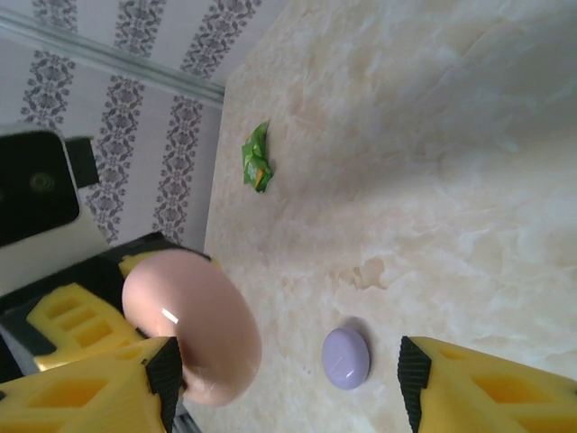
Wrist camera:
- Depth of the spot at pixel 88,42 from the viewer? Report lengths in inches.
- 28.0 inches
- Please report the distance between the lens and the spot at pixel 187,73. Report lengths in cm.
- 80.0 centimeters
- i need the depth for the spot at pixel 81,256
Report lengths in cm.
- 16.0 centimeters
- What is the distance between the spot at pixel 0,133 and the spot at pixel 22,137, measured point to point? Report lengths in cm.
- 0.7 centimeters
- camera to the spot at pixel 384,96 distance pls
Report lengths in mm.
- 326 millimeters
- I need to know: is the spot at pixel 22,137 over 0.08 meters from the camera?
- Yes
